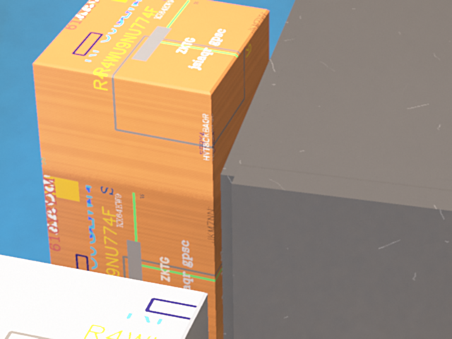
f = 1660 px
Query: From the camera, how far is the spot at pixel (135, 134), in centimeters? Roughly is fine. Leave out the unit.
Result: 61
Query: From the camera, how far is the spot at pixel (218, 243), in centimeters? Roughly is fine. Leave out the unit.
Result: 63
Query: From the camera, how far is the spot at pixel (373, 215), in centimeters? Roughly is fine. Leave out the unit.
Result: 37
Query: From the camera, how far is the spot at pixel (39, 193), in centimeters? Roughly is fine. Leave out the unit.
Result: 243
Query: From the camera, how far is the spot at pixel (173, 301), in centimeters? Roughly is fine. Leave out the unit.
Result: 48
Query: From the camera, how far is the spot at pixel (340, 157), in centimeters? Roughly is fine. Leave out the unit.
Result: 39
